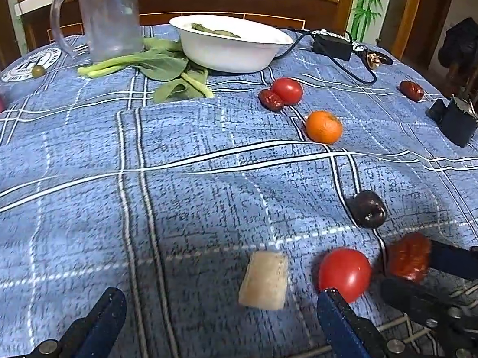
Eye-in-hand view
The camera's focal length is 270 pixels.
Question: Starting at the tomato at (x=345, y=274) in the picture, which direction, right or left, leads horizontally to the beige chunk at (x=265, y=280)?
Answer: left

Question: Name the side of the beige chunk at (x=265, y=280) where the tomato at (x=345, y=274) is, left or right.
Answer: right

